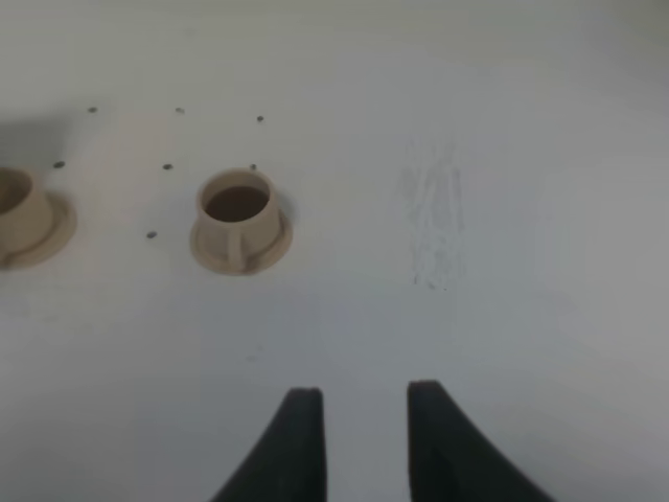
- What distance separates point (78, 204) from the camera? (Unit: meters) A rough figure will do. Answer in JSON.
- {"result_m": 0.48}
- What is the true 3D distance from point (78, 204) to point (35, 363)? (Unit: meters) A rough figure will do. Answer in JSON.
- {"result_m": 0.14}
- How long would a straight line from point (659, 411) to point (208, 485) be? (Unit: meters) A rough figure will do. Answer in JSON.
- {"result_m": 0.29}
- In this picture, how far from the camera is point (52, 321)? (Unit: meters) A rough figure will do. Answer in JSON.
- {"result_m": 0.42}
- How far off is point (52, 321) from point (497, 309)? (Unit: meters) A rough figure will do. Answer in JSON.
- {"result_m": 0.29}
- Give me the range from the camera to point (659, 411). (Unit: meters) A rough figure will do. Answer in JSON.
- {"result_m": 0.10}
- Looking at this photo, what's the depth of point (244, 177)? (Unit: meters) A rough figure will do. Answer in JSON.
- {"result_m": 0.44}
